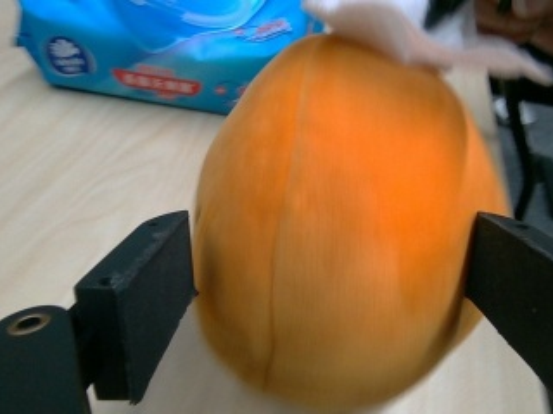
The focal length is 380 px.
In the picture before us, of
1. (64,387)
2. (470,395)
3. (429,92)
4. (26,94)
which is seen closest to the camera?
(64,387)

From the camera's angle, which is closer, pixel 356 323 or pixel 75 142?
pixel 356 323

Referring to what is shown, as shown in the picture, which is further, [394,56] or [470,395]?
[470,395]

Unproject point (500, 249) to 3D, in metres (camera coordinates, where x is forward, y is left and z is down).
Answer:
(0.082, -0.051, 0.010)

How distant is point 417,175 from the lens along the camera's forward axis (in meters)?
0.085

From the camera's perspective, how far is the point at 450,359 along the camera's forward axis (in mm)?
174

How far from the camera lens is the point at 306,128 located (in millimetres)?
83

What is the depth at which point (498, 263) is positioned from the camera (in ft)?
0.269

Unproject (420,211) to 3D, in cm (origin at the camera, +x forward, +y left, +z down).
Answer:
(8.3, -3.3, 0.1)

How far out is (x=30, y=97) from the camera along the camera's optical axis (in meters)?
0.284

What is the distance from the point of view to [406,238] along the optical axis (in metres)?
0.081

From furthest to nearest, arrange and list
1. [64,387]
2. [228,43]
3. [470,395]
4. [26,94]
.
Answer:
[26,94]
[228,43]
[470,395]
[64,387]

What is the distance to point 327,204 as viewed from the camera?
3.13 inches

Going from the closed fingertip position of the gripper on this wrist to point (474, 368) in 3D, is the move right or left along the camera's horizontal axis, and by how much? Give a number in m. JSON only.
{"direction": "right", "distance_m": 0.078}

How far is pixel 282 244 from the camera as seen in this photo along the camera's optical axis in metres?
0.080

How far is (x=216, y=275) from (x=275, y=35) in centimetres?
20.7

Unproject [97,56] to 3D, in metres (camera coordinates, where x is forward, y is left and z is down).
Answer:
(0.258, 0.120, -0.102)

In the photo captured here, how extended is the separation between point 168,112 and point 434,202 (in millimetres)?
239

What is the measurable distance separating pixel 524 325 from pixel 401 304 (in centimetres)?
2.5

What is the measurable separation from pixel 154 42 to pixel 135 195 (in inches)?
4.04

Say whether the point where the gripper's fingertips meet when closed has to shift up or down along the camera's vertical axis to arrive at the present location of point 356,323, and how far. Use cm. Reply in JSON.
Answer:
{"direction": "down", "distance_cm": 2.1}

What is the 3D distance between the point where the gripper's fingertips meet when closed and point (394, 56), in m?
0.059

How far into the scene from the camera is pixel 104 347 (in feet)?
0.217

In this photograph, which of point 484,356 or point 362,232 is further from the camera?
point 484,356

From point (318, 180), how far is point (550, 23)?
199 millimetres

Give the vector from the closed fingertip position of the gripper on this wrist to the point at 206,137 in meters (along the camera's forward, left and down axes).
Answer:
(0.155, 0.065, -0.057)

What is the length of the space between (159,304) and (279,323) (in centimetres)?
2.5
